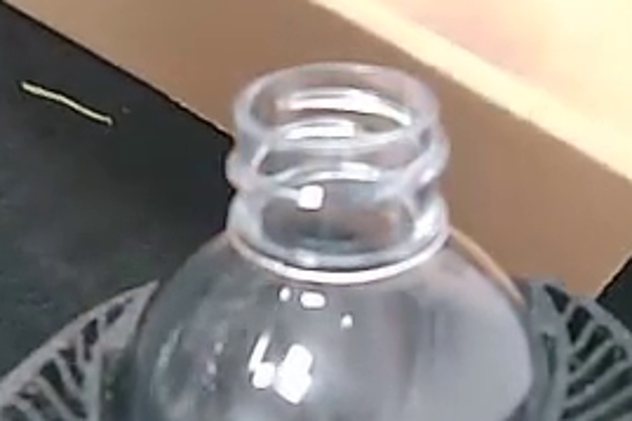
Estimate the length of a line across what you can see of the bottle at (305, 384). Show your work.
Real size ~ 4.8 cm
Edge pixels: (135, 384), (539, 384)
Size in the image = 539 - 135 = 404 px
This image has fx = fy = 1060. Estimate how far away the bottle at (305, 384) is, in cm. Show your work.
Distance from the camera = focal length * real size / size in the image = 1060 * 4.8 / 404 = 12.6 cm
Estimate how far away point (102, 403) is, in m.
0.124
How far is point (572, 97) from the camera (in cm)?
25.3
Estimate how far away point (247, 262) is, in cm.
12.4
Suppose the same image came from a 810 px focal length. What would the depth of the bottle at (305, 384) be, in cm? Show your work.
Distance from the camera = focal length * real size / size in the image = 810 * 4.8 / 404 = 9.6 cm
